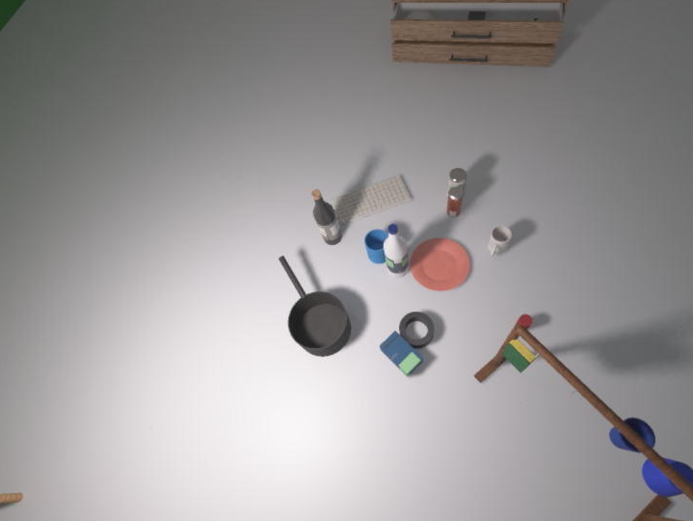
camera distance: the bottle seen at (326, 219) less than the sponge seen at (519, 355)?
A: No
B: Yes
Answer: A
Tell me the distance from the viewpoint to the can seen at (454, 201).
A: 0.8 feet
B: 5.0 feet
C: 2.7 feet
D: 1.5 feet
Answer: B
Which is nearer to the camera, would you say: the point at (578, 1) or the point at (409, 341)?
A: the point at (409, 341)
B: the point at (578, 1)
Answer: A
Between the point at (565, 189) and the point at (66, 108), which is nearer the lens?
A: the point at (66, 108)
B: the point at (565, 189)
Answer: B
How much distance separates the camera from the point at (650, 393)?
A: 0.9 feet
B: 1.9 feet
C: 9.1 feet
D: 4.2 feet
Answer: D
